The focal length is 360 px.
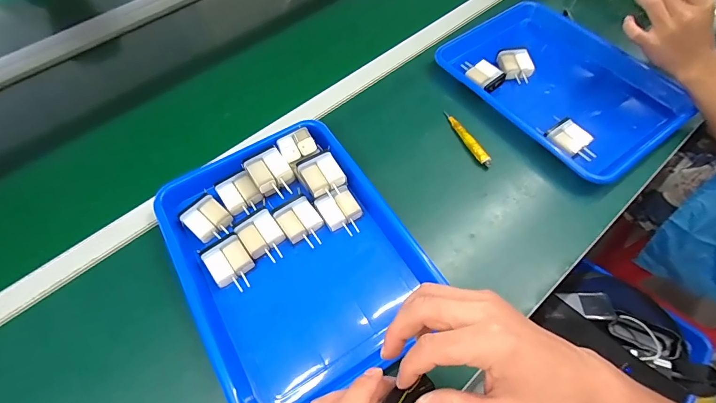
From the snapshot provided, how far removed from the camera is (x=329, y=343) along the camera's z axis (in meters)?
0.40

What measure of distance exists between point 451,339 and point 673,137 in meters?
0.53

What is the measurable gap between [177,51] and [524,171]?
6.772ft

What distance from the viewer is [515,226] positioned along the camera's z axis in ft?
1.55

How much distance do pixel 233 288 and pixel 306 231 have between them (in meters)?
0.10

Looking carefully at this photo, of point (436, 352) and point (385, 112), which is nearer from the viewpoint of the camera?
point (436, 352)

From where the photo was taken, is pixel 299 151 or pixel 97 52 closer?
pixel 299 151

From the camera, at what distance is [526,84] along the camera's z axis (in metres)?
0.59

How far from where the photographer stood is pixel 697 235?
2.414 ft

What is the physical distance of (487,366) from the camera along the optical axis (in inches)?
9.09

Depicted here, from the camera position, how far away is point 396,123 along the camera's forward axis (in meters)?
0.57

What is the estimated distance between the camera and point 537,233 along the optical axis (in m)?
0.47

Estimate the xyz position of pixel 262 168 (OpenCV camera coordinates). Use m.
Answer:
(-0.120, -0.042, 0.457)

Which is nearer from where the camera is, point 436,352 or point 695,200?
point 436,352

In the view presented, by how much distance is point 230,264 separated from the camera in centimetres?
42.3

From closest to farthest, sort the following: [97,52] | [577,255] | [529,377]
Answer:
1. [529,377]
2. [577,255]
3. [97,52]

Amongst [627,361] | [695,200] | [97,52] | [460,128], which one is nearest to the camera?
[460,128]

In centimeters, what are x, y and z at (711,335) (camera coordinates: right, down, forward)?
(96.9, 36.8, 100.0)

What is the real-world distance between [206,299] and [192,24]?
2.01 metres

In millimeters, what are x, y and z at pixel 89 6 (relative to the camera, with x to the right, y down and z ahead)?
(-969, -706, 1316)

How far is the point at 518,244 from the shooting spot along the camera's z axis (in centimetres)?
45.8

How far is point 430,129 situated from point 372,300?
0.28 m

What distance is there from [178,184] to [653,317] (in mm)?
855
